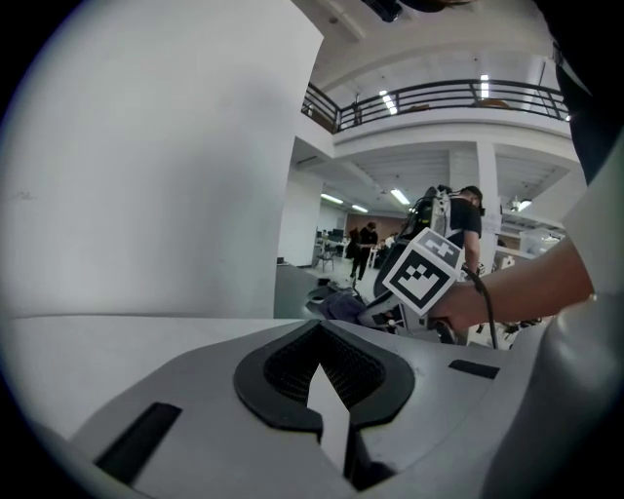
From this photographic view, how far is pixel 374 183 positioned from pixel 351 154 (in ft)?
5.69

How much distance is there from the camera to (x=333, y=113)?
240.4cm

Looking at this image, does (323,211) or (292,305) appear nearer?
(292,305)

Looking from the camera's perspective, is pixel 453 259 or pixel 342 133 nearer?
pixel 453 259

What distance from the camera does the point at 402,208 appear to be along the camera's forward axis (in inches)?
175.00

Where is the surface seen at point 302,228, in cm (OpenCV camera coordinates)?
(-36.1, -52.5, 386.1)

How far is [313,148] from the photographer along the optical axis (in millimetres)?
2277

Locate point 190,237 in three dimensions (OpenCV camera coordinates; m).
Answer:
(-0.303, -0.027, 0.292)

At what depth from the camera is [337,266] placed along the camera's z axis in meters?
4.23

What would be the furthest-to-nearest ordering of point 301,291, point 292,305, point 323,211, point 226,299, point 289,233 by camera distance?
1. point 323,211
2. point 289,233
3. point 301,291
4. point 292,305
5. point 226,299

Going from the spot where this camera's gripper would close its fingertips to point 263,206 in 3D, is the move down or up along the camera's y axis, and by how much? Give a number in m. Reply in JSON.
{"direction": "up", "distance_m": 0.179}

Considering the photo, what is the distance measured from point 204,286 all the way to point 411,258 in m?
0.45

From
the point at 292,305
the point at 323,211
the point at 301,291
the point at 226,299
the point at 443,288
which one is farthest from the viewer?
the point at 323,211

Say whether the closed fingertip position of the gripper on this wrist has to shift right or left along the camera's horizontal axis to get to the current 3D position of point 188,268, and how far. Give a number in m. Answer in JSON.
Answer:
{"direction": "left", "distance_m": 0.324}

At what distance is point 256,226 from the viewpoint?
16.23 inches

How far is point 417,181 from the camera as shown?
10.032 feet

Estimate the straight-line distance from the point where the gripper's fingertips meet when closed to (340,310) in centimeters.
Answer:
17.5

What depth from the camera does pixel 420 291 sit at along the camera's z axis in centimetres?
13.9

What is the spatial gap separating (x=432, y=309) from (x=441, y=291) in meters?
0.03

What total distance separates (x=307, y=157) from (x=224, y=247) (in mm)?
3113

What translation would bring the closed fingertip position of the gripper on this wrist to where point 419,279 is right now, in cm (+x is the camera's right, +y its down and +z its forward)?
(10.5, -2.0, 3.0)

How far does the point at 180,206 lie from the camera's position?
0.26 m

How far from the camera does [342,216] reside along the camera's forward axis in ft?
16.64

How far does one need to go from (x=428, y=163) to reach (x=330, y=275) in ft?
10.51

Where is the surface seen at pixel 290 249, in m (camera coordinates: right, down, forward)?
(-0.671, 0.017, 3.718)

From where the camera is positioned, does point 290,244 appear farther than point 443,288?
Yes

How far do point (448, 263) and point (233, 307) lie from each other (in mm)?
500
